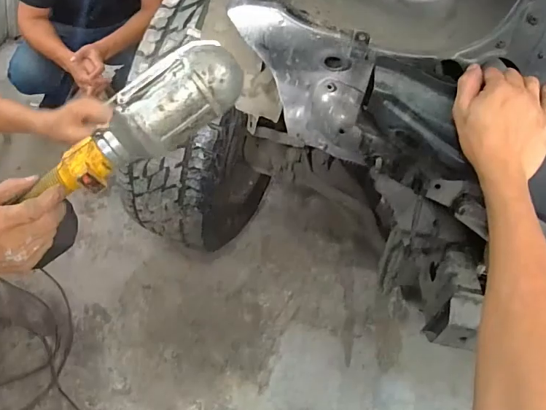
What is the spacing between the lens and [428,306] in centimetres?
61.6

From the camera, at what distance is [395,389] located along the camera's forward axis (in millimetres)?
1003

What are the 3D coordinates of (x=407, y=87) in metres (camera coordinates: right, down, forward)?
(0.140, -0.121, 0.435)

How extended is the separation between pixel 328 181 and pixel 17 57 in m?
0.935

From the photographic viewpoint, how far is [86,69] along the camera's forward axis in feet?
3.355

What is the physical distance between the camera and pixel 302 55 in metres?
0.547

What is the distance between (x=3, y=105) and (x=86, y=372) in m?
0.572

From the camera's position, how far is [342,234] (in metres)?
1.359

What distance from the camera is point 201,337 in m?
0.994

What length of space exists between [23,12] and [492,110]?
3.854 feet

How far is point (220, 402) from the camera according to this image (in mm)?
876

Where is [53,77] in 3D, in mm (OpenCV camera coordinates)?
(-619, -385, 1146)

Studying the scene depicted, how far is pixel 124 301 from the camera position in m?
1.012

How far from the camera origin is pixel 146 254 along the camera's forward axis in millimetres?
1136

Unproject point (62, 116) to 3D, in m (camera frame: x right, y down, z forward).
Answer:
(-0.330, -0.149, 0.649)

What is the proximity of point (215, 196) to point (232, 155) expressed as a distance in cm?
9.0
